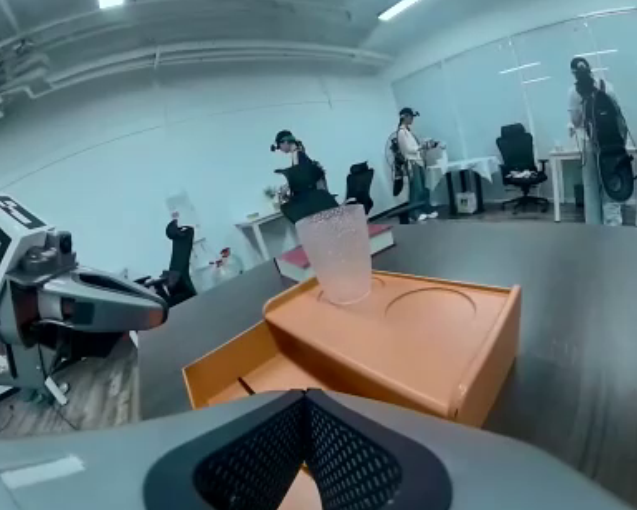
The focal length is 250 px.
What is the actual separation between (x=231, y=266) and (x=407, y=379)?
240.6 centimetres

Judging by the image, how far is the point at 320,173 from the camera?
5.023 ft

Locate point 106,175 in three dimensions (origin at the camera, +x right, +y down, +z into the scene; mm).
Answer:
(-2219, -866, 2107)

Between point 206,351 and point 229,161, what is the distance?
2.887m

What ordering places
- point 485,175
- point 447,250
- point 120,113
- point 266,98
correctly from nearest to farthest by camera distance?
point 447,250 < point 120,113 < point 485,175 < point 266,98

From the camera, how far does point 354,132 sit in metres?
3.737

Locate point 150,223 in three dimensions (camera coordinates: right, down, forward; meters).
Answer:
(-1.821, -0.357, 2.399)

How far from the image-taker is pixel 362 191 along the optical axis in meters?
3.385

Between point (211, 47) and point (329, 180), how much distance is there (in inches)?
88.17

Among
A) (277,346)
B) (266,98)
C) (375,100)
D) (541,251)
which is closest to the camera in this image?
(277,346)

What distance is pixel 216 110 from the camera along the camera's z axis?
267.2 centimetres

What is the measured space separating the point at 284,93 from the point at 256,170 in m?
1.205

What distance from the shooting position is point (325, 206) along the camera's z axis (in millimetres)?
1467

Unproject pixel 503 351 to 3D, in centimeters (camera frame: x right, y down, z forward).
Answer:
(14.5, 7.4, 16.3)

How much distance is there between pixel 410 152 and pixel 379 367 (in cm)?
351.0

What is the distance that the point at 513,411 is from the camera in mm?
155

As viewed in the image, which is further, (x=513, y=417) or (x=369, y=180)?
(x=369, y=180)

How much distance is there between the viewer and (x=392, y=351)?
18.2cm

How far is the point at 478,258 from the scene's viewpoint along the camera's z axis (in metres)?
0.424

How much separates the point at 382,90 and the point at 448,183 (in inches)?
86.12

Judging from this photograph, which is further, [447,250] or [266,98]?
[266,98]

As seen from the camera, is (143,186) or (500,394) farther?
(143,186)

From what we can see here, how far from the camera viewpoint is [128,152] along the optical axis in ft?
7.230
